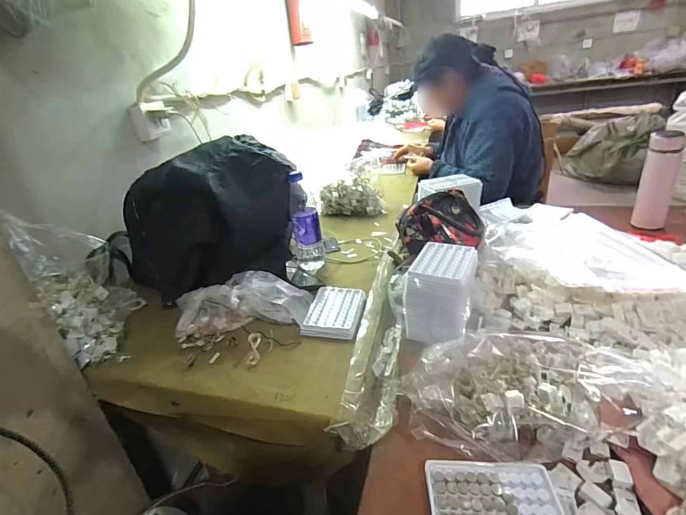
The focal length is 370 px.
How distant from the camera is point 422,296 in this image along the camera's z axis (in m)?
0.637

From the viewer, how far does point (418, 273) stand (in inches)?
24.53

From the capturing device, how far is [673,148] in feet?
2.882

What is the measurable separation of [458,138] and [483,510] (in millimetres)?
1193

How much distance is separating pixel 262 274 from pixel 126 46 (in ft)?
2.586

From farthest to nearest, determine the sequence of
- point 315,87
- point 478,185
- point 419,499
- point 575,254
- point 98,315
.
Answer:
point 315,87, point 478,185, point 575,254, point 98,315, point 419,499

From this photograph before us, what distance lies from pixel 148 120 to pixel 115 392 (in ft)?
2.356

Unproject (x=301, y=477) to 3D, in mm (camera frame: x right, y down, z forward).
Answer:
(-72, 366, 633)

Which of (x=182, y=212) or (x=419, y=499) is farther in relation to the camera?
(x=182, y=212)

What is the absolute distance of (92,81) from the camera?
0.849 metres

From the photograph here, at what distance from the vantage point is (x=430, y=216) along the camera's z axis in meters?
0.759

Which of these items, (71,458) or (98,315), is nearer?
(71,458)

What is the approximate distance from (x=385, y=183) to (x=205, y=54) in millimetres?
792

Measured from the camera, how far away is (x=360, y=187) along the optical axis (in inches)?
44.82

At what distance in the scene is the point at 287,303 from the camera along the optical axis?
656 millimetres

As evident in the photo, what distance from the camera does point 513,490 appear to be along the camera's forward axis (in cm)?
42.4

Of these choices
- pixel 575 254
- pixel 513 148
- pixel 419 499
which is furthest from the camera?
pixel 513 148

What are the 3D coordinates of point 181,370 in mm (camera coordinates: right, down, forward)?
(-268, 186, 607)

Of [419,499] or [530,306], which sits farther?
[530,306]

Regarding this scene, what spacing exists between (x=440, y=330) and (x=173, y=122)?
0.970 meters

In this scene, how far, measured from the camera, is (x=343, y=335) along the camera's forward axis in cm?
63.2

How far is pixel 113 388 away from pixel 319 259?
0.474 metres

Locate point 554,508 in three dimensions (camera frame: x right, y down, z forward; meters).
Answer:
(0.215, 0.256, 0.405)
